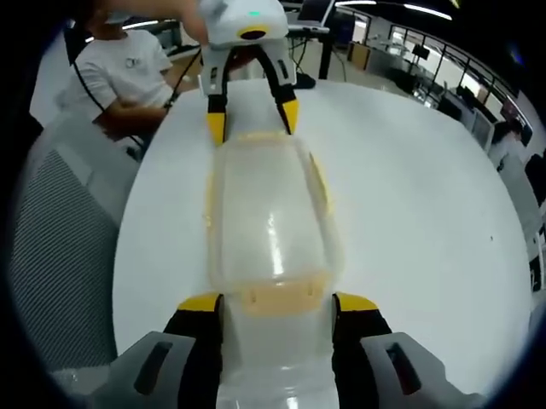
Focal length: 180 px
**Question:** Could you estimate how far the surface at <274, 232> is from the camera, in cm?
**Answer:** Somewhere near 16.1 cm.

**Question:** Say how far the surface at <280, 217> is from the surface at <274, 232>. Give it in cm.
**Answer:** I'd say 1.6 cm.

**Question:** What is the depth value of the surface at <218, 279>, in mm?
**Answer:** It's about 138 mm away.

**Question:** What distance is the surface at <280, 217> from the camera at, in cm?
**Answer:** Looks like 16.9 cm.

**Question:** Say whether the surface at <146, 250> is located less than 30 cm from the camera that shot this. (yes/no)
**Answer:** Yes.

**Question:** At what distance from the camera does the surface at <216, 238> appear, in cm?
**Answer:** It's 15.7 cm away.

